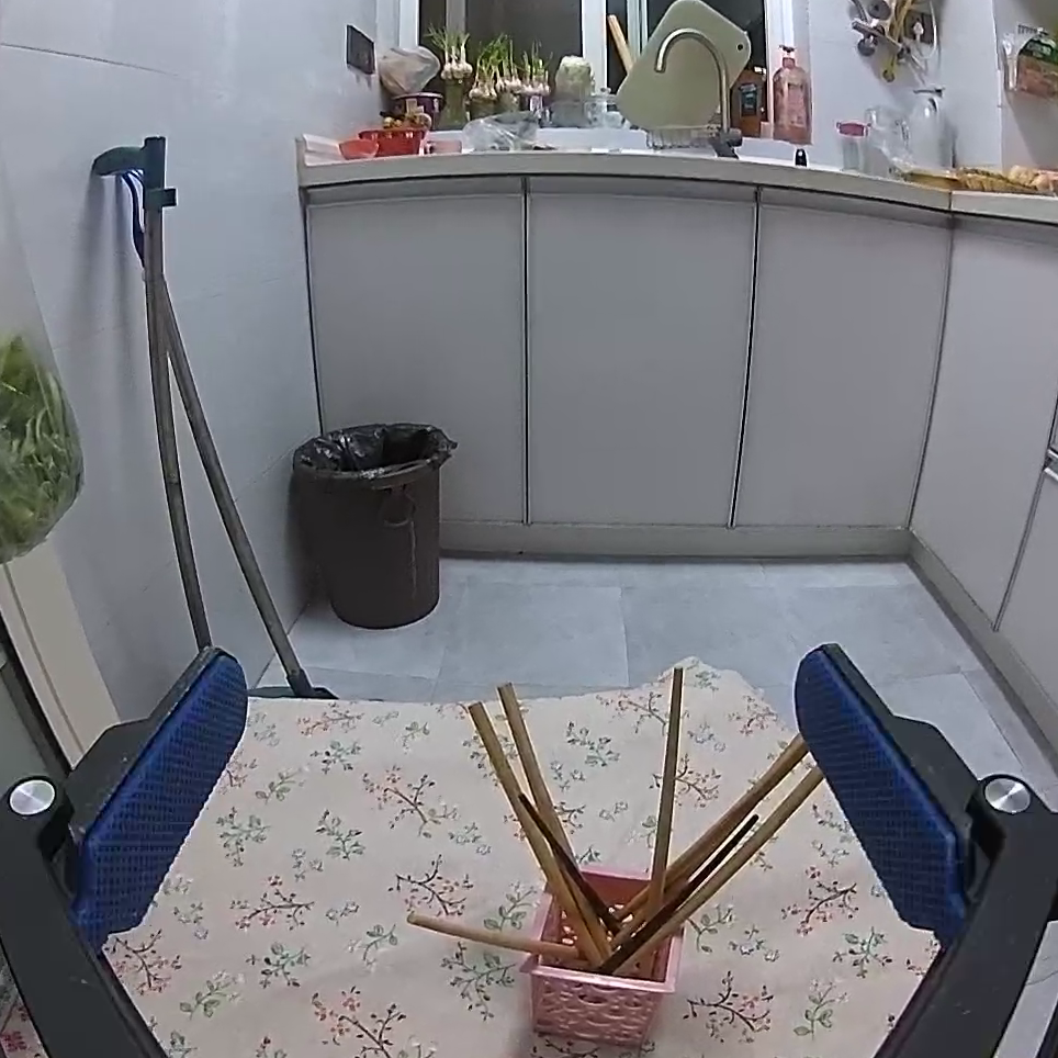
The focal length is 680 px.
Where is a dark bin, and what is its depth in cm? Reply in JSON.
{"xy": [369, 485], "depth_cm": 102.0}
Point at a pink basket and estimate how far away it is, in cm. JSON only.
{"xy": [570, 1005], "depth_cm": 27.8}
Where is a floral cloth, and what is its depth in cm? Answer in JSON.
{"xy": [326, 1025], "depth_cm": 29.3}
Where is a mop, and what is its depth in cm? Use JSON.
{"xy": [137, 168], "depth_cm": 52.1}
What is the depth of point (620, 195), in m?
1.084
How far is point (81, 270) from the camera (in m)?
0.558
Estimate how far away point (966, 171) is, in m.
1.055
